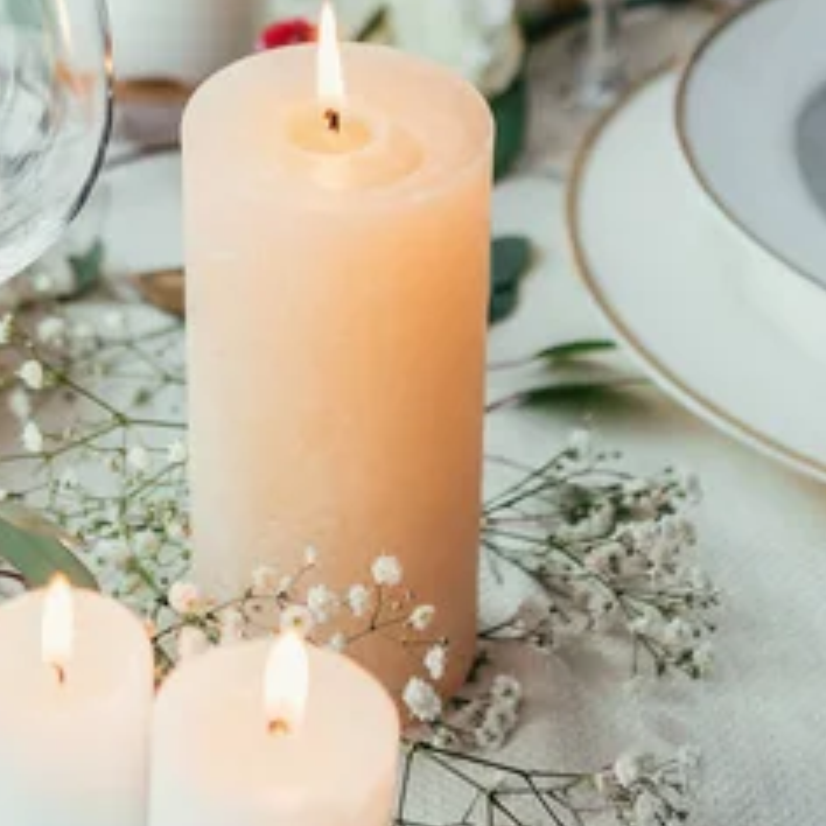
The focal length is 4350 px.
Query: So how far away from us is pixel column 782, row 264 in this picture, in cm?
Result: Roughly 119.3 centimetres.
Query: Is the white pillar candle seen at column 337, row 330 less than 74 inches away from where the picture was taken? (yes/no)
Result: Yes.
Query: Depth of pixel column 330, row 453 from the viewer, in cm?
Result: I'd say 110.3 centimetres.
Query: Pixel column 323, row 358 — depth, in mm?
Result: Roughly 1093 millimetres.
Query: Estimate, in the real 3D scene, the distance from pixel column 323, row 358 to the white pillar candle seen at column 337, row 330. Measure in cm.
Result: Around 0.9 centimetres.
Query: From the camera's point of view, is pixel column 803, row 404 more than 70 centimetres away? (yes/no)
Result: Yes.
